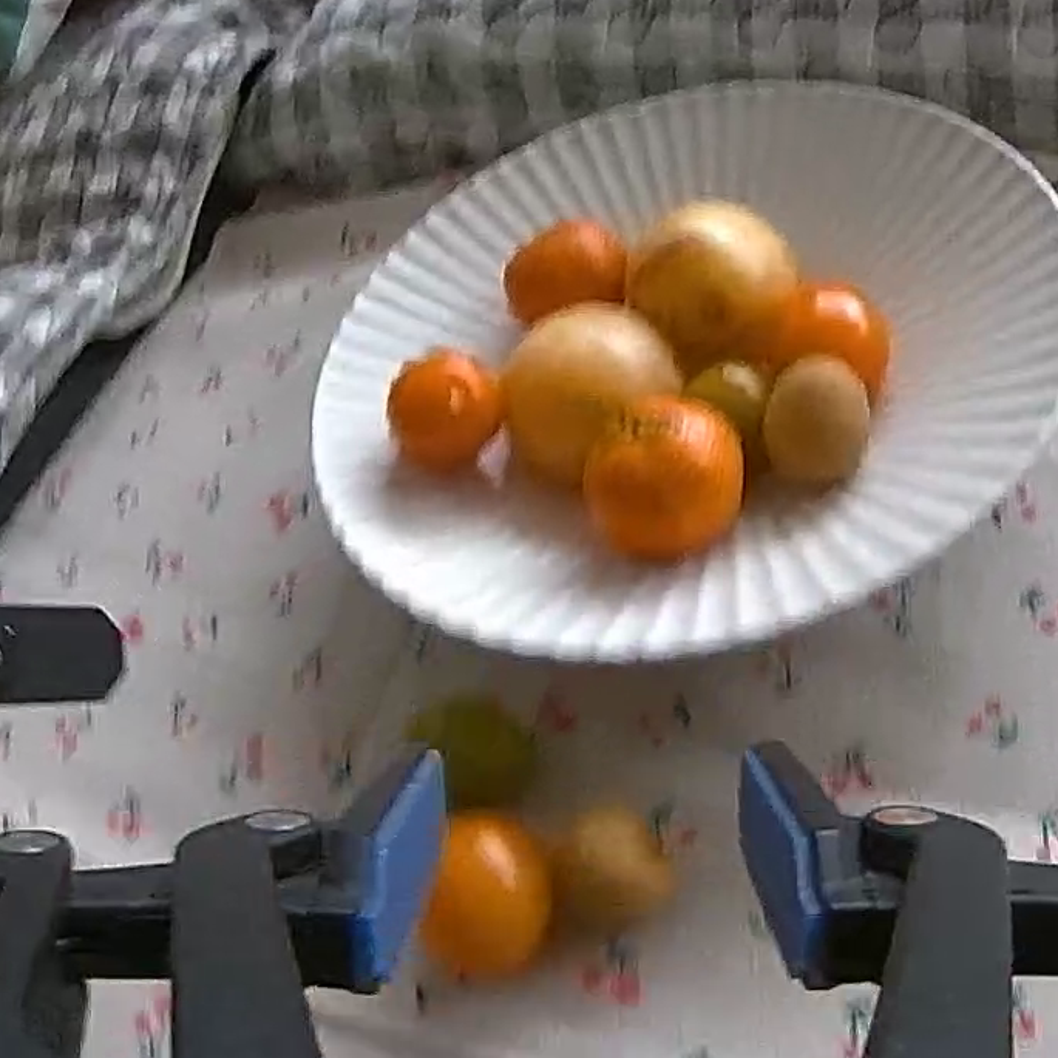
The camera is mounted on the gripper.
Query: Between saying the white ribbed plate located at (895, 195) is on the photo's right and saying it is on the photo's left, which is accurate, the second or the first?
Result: the first
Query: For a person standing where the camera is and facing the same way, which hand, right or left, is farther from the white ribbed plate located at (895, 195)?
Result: left
